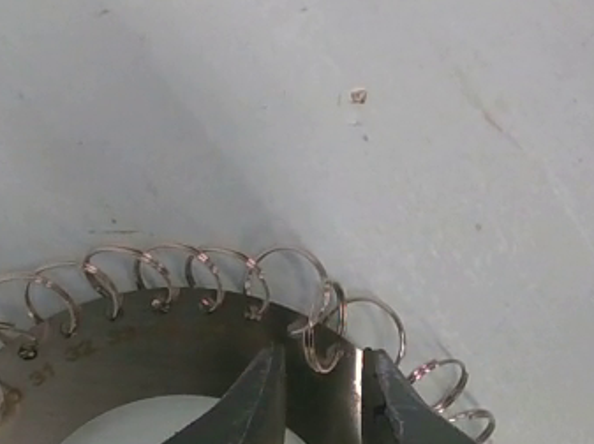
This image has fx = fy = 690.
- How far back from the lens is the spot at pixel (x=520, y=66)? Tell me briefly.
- Its depth is about 188 mm.
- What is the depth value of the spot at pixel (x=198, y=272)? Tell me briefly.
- The depth is 178 mm.
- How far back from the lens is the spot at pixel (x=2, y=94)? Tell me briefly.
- The camera is 177 mm from the spot at pixel (x=2, y=94).
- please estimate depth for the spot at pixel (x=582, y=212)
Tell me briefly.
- Close to 187 mm.
